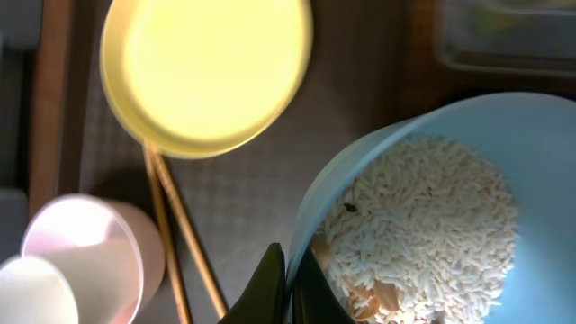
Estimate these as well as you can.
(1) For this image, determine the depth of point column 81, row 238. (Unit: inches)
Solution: 10.7 in
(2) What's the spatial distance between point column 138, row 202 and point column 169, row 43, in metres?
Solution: 0.149 m
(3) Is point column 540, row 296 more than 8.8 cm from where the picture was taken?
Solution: yes
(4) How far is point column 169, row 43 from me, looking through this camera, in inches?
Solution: 10.1 in
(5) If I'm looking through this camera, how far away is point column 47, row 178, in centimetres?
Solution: 29.9 cm
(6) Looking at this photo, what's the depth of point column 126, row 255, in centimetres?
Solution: 24.3 cm
